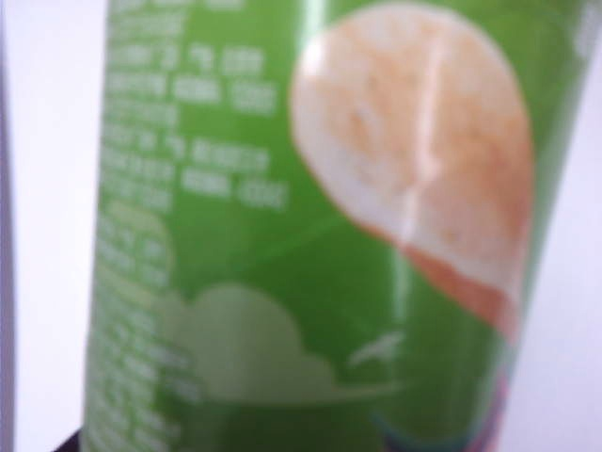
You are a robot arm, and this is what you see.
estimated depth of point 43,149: 236 millimeters
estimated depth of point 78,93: 225 millimeters
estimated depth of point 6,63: 243 millimeters
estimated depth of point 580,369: 147 millimeters
